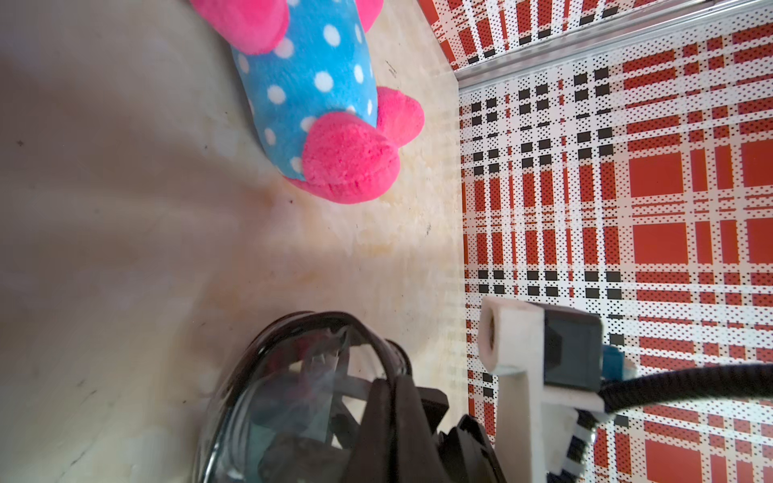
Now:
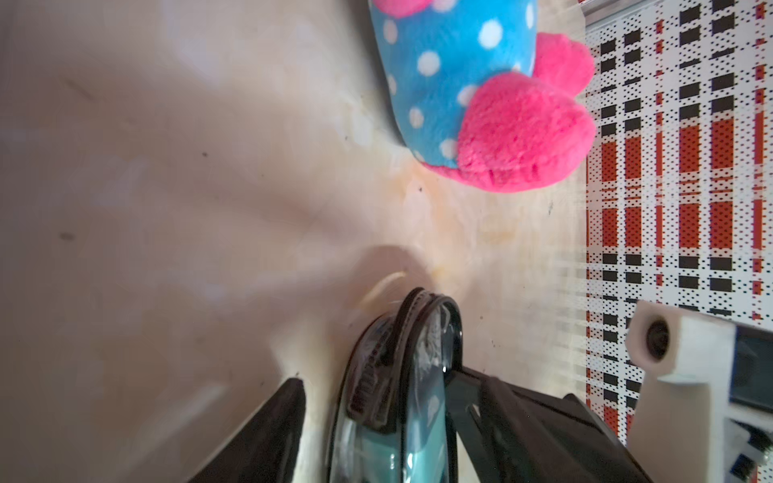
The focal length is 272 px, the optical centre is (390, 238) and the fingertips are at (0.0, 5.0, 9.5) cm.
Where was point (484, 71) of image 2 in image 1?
[321, 107]
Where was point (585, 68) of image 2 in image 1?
[416, 118]
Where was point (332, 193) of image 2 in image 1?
[185, 195]
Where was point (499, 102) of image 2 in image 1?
[329, 132]
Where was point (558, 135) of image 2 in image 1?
[369, 161]
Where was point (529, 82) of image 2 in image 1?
[351, 120]
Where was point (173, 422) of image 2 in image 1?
out of view
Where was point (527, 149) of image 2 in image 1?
[348, 169]
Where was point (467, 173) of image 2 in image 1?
[313, 186]
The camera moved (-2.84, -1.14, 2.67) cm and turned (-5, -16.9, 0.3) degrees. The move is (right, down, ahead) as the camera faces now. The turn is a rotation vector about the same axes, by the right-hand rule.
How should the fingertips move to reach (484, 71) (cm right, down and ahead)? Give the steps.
In image 1: (321, 107)
Lens distortion: small
With the camera's turn undone = (321, 107) rotated by (5, 16.9, -0.3) degrees = (401, 81)
Disparity in x = 401 - 484 = -83 px
Pixels from centre = 401 - 390 = 11 px
Depth = (focal length * move right - pixels from centre * move ahead) / disparity = (272 * (-2.84) - 11 * 2.67) / (-83) = (-772.48 - 29.37) / (-83) = -801.85 / (-83) = 9.7 cm
Right of the camera ≈ 3.3 cm
Down from the camera ≈ -5.6 cm
Offset = (right, down, depth) - fingertips = (3.3, -5.6, 9.7) - (0.0, 5.0, 9.5) = (3.3, -10.6, 0.2) cm
Would closing now pinch that exact spot? no
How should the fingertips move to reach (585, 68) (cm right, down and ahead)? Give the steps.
In image 1: (416, 118)
Lens distortion: small
With the camera's turn undone = (416, 118) rotated by (5, 16.9, -0.3) degrees = (504, 77)
Disparity in x = 504 - 585 = -81 px
Pixels from centre = 504 - 390 = 114 px
Depth = (focal length * move right - pixels from centre * move ahead) / disparity = (272 * (-2.84) - 114 * 2.67) / (-81) = (-772.48 - 304.38) / (-81) = -1076.86 / (-81) = 13.3 cm
Right of the camera ≈ 9.6 cm
Down from the camera ≈ -7.8 cm
Offset = (right, down, depth) - fingertips = (9.6, -7.8, 13.3) - (0.0, 5.0, 9.5) = (9.6, -12.8, 3.8) cm
Would closing now pinch that exact spot? no
